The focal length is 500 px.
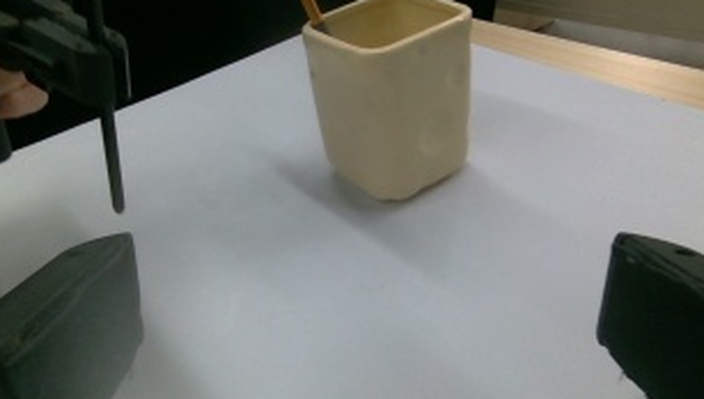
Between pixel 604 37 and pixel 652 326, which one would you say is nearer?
pixel 652 326

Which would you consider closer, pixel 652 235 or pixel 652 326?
pixel 652 326

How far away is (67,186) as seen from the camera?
42.1 cm

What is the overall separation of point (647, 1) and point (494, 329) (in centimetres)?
139.1

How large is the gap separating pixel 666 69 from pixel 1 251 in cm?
57.8

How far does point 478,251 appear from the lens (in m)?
0.294

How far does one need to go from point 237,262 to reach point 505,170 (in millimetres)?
191

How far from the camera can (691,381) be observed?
71mm

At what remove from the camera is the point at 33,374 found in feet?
0.189

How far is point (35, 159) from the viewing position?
47.4cm

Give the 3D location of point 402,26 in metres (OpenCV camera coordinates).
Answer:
(0.034, -0.117, 0.344)

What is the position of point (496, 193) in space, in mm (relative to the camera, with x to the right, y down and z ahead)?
(94, -3, 331)

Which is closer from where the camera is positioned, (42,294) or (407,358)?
(42,294)

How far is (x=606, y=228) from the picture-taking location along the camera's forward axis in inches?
11.55

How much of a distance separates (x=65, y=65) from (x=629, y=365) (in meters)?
0.202

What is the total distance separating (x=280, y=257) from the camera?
312mm

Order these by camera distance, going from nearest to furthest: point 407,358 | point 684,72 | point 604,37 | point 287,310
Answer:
point 407,358 < point 287,310 < point 684,72 < point 604,37

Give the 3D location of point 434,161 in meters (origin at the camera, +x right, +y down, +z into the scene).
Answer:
(0.053, -0.024, 0.327)

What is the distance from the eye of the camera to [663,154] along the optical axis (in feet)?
1.105

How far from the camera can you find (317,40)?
297mm

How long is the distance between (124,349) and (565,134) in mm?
356

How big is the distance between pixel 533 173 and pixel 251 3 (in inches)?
30.42

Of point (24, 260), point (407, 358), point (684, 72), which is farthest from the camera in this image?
point (684, 72)
